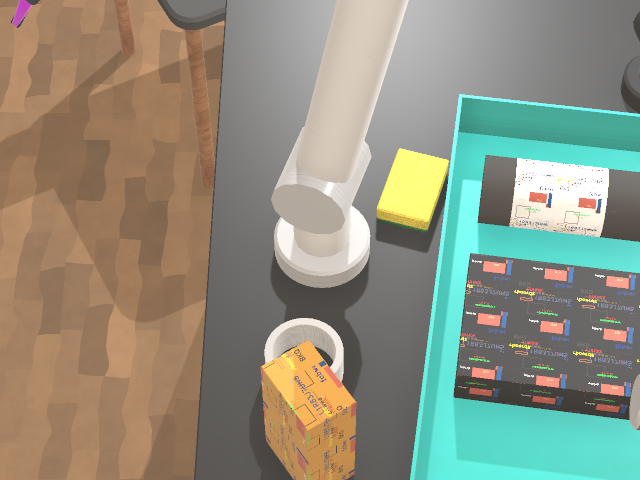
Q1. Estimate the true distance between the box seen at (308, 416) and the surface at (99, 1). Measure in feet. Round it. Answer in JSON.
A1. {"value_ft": 6}

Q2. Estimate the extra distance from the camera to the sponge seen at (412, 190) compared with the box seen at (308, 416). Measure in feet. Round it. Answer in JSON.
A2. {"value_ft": 1}

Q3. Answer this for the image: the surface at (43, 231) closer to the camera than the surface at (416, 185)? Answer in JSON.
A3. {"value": false}

